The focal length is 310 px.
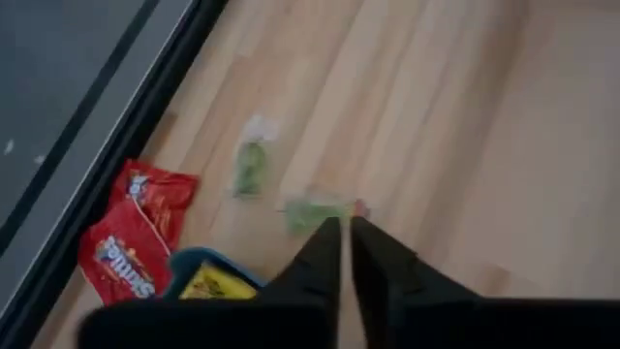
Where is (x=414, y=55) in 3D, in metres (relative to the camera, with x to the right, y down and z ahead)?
(0.090, -0.107, 0.276)

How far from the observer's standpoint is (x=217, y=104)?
28.7 centimetres

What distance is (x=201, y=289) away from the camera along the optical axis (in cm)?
21.3

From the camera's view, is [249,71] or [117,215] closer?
[117,215]

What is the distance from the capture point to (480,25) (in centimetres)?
27.5

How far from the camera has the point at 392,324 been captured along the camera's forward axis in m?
0.062

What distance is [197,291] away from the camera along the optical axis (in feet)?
0.702

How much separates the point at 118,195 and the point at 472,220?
288 millimetres

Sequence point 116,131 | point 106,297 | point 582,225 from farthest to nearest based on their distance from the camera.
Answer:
point 116,131 → point 106,297 → point 582,225

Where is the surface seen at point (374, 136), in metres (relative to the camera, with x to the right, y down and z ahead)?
(0.052, -0.034, 0.261)

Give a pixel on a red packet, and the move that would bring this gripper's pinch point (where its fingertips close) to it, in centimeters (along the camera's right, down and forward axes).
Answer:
[136,233], offset (-15.2, 2.6, 14.1)

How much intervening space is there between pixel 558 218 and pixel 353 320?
168 millimetres

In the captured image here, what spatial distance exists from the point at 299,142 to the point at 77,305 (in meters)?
0.226

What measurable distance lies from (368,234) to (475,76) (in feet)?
0.775

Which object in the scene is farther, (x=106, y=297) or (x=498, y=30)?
(x=498, y=30)

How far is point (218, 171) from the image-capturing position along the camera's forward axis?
0.270m

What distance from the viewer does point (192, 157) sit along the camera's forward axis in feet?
0.907

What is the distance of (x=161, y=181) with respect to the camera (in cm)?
26.5

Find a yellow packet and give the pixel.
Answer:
(218, 284)
